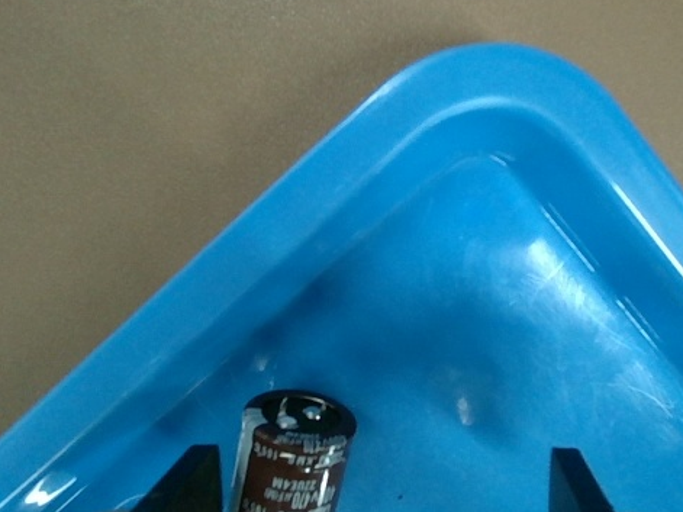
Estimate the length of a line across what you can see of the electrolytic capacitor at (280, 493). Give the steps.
Actual size: about 2.7 cm
Endpoints: (233, 482), (336, 506)
Size in pixels = sqrt((336 - 233)^2 + (506 - 482)^2) = 106 px
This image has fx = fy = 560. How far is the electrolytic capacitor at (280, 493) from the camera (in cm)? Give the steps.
Depth = focal length * actual size / size in pixels = 560 * 2.7 / 106 = 14.3 cm
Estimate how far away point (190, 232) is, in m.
0.15
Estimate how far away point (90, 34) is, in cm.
14.5
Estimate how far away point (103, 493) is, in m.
0.17
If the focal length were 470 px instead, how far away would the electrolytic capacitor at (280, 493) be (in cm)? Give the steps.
Depth = focal length * actual size / size in pixels = 470 * 2.7 / 106 = 12.0 cm
